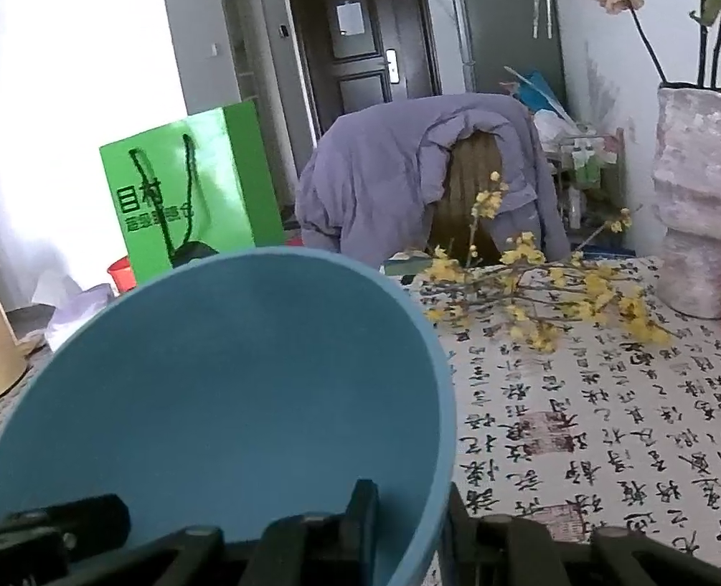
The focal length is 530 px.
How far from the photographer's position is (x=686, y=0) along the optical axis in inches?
43.15

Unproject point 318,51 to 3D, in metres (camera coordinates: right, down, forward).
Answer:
(-0.442, -2.368, 4.832)

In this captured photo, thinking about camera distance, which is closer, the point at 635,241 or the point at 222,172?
the point at 222,172

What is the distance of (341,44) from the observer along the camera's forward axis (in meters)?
4.783

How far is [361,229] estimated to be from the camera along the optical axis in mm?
1281

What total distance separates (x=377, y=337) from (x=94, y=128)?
340.4 cm

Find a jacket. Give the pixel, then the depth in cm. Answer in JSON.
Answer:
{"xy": [425, 172], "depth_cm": 123.9}

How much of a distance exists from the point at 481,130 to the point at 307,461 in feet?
3.726

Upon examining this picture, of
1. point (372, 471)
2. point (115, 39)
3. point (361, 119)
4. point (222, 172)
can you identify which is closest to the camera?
point (372, 471)

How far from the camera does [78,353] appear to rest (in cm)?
17.0

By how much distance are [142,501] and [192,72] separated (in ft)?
10.571

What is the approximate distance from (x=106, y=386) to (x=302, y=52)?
5266mm

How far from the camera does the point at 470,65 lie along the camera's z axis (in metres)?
2.977

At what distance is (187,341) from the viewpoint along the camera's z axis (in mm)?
186

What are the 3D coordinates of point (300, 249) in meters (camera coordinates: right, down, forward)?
(-0.019, -0.014, 0.167)

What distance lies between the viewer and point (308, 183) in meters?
1.323

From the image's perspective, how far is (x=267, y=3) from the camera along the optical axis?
13.743 ft

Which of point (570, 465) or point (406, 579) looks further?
point (570, 465)
